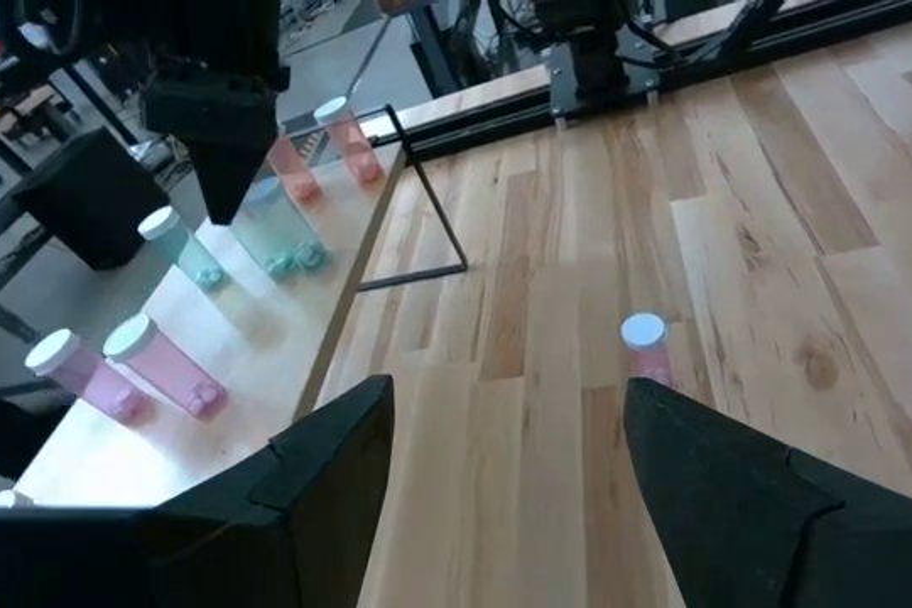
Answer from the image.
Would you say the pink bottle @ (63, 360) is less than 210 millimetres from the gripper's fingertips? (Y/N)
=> N
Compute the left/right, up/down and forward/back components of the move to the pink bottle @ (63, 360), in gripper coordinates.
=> left: 236 millimetres; down: 74 millimetres; forward: 175 millimetres
